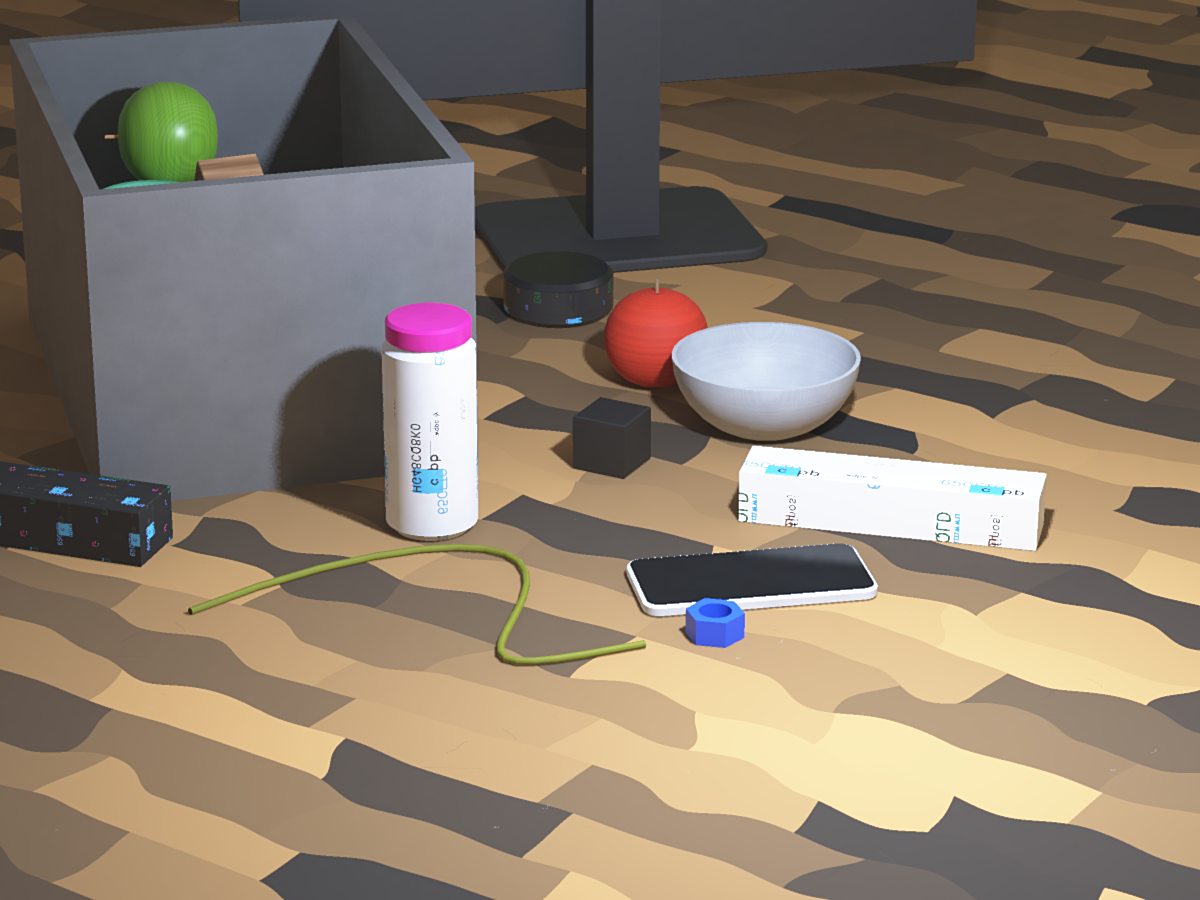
Question: distance from camera to the nut at pixel column 715, row 623 (feet)? Just the number.
Answer: 6.6

Question: Depth estimate for the monitor at pixel column 627, row 94, please. (in feet) Just the number.
Answer: 8.7

Question: Which one's nearer, the jar at pixel column 430, row 421 or the can at pixel column 558, row 289?
Answer: jar

Question: What depth would a depth sensor at the camera report for pixel column 69, row 509 (feet)? Just the number.
Answer: 7.0

Question: Give me the depth of pixel column 955, row 471. (in feet) Just the number.
Answer: 7.2

Question: how far is it the monitor at pixel column 627, row 94 to the nut at pixel column 715, row 623
(in feet) Just the number.
Answer: 2.4

Question: what is distance of pixel column 296, row 190 to the camera
(in feet) Just the number.
Answer: 7.1

